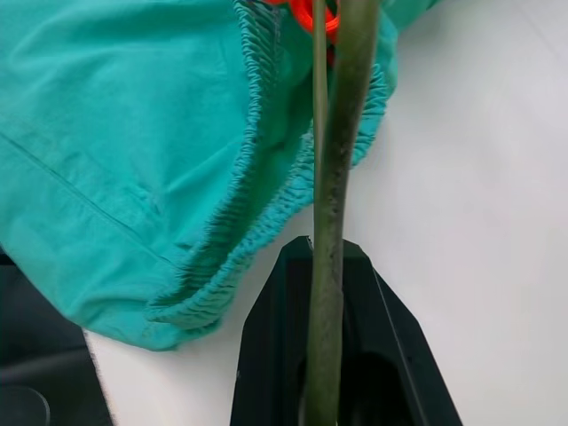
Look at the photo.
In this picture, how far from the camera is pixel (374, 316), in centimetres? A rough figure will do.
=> 6 centimetres.
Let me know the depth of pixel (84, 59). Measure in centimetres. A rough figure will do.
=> 16 centimetres.
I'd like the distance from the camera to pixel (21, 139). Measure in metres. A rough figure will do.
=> 0.16 metres.
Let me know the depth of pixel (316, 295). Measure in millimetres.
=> 63 millimetres.
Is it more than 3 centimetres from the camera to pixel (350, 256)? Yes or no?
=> Yes.
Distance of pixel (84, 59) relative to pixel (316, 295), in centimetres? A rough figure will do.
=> 16 centimetres.
